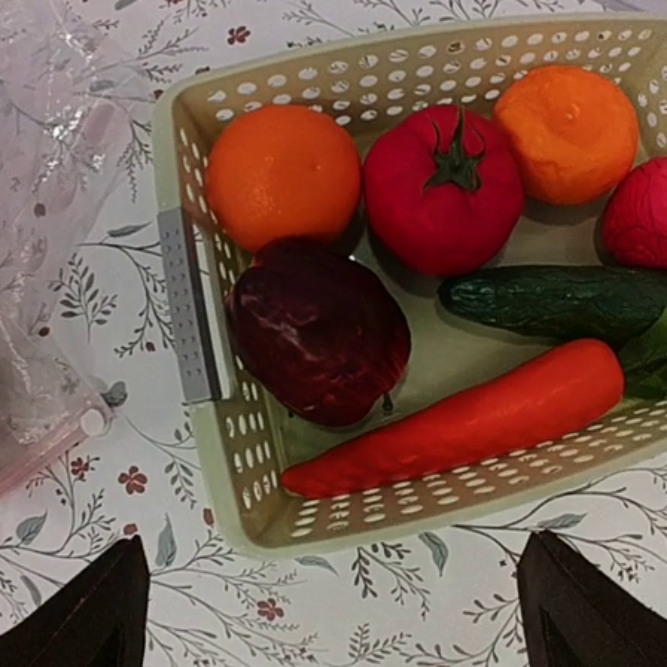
To aim at the red fruit at 441,174, where should the TCP go, across and up or down? (Unit: centimeters) Tell me briefly.

4.9cm to the right and 4.9cm up, then it's aligned.

How far away is the orange at 570,124 from the hand's fingertips? (Unit: centimeters) Tell me briefly.

Looks like 22.8cm.

The carrot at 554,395 is on the left or the right of the end effector? Tell me briefly.

Should be right.

How far forward until the jaws are level with the red fruit at 441,174? (Unit: centimeters) Tell me briefly.

About 15.4cm, forward only.

left or right to line up w/ the basket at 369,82? Answer in a sentence.

I'd say right.

What's the forward offset of the basket from the fingertips along the tool axis? (Unit: centimeters) Tell me briefly.

About 20.4cm.

What's the camera depth reading for the carrot? (Unit: centimeters) Tell me briefly.

Looks like 21.5cm.

